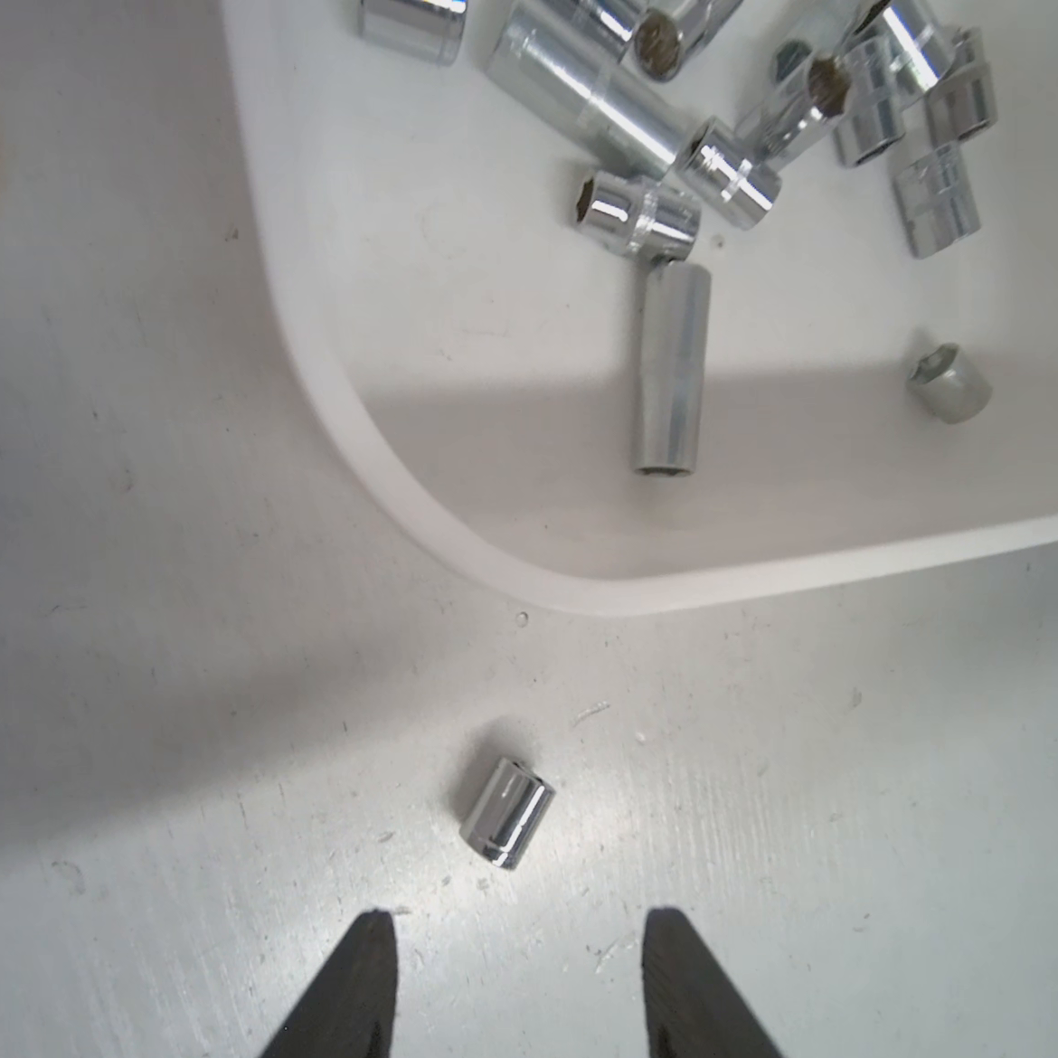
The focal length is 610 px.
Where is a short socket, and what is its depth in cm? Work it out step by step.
Position in the image: (948, 382)
Endpoints: (925, 357), (974, 415)
Size in the image = √((974 − 925)² + (415 − 357)²) = 76 px
True size ≈ 2.4 cm
Distance from the camera = focal length × true size / size in the image = 610 × 2.4 / 76 = 19.3 cm
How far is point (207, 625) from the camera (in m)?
0.14
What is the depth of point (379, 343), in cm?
14.6
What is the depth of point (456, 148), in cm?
15.1
